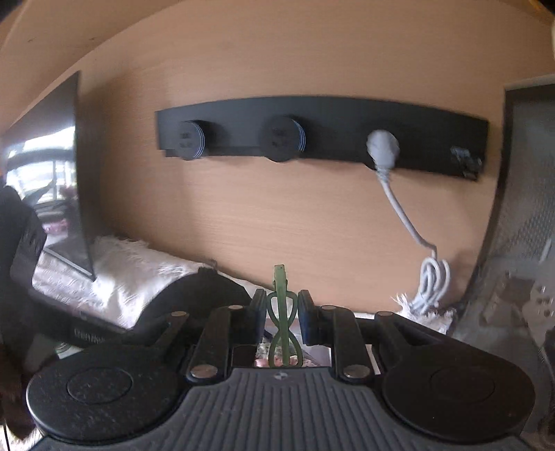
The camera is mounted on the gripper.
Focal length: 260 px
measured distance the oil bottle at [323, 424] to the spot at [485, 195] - Not in this picture.
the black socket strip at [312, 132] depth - 28.3 cm.
